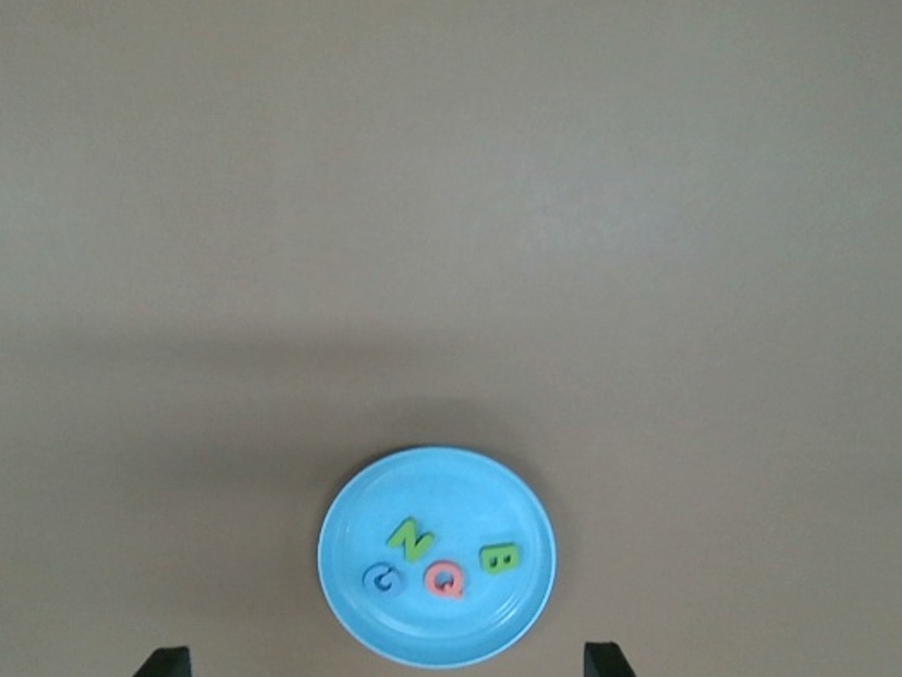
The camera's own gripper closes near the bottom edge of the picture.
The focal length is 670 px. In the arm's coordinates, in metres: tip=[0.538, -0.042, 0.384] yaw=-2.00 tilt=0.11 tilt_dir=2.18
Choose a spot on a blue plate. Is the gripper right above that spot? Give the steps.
Blue plate: pixel (437, 557)
Going straight down, the gripper lands at: (438, 388)
Error right in the image ≈ -0.003 m
Error up in the image ≈ -0.147 m
Image right, in the arm's axes = (cos(yaw), sin(yaw)) = (cos(-2.00), sin(-2.00)) = (-0.416, -0.909)
Image up, in the arm's axes = (-sin(yaw), cos(yaw)) = (0.909, -0.416)
Move = error right · image right + error up · image up = -0.003 · (-0.416, -0.909) + (-0.147) · (0.909, -0.416) = (-0.132, 0.064) m
Target = tip + move = (0.538, -0.042) + (-0.132, 0.064) = (0.406, 0.022) m
Length of the move = √((-0.132)² + 0.064²) = 0.147 m
Lined up (within 0.02 m)? 0.147 ≥ 0.02, so no
